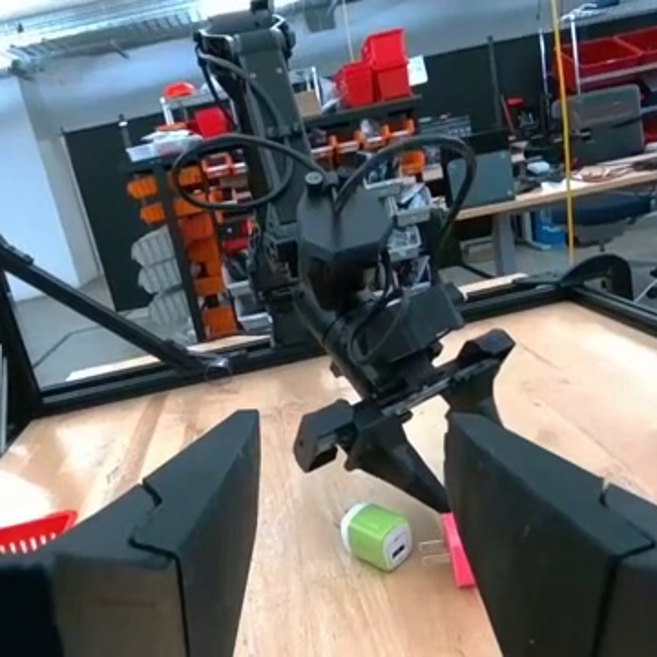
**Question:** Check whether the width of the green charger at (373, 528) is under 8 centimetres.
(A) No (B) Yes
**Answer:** (B)

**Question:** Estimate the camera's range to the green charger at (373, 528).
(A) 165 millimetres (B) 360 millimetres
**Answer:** (B)

